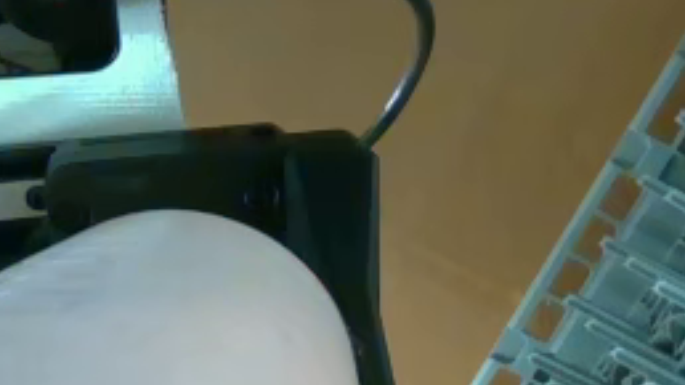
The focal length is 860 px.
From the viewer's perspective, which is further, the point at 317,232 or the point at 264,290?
the point at 317,232

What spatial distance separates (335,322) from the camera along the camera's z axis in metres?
0.139

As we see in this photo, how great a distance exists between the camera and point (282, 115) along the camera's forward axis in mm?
870

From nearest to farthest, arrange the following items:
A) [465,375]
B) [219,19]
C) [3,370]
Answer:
[3,370] → [219,19] → [465,375]

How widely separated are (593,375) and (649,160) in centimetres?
18.0

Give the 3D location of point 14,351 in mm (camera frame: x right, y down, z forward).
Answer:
(-28, 14, 74)

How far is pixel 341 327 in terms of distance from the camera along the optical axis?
14.5 centimetres

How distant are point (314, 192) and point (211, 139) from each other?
0.030 m

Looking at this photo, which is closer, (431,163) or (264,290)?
(264,290)

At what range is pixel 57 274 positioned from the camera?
101 millimetres

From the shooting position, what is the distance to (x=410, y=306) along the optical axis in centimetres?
92.2

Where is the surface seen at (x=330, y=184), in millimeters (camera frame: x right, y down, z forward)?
(-2, -1, 183)

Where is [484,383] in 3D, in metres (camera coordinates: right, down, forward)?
(0.121, 0.163, 0.718)

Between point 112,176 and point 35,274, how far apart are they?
0.080 m

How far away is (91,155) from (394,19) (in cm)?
70.3

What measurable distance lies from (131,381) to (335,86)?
0.803 meters

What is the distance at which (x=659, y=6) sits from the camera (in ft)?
2.866

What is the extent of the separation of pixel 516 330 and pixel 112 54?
57.7 centimetres

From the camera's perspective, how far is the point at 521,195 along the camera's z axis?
35.59 inches

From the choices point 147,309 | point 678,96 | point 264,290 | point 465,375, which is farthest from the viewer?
point 465,375

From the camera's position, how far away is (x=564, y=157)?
0.898 meters

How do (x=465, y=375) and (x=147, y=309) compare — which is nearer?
(x=147, y=309)

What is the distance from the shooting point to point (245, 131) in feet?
0.656
